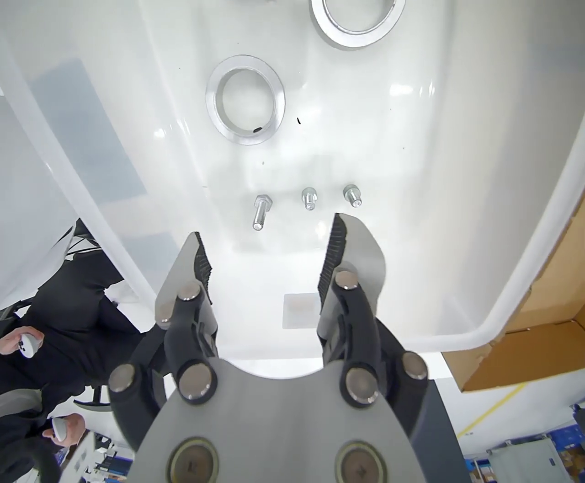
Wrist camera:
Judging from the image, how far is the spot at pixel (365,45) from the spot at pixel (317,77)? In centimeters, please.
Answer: 3.1 cm
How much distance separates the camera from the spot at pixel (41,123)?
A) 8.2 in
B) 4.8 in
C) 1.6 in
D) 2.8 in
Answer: D)
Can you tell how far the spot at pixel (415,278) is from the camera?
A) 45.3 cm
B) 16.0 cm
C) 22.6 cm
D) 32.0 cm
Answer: C)
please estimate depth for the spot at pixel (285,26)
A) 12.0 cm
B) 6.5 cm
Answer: A)
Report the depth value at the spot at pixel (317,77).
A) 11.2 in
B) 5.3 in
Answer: B)
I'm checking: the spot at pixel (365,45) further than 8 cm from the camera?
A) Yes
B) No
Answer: A)
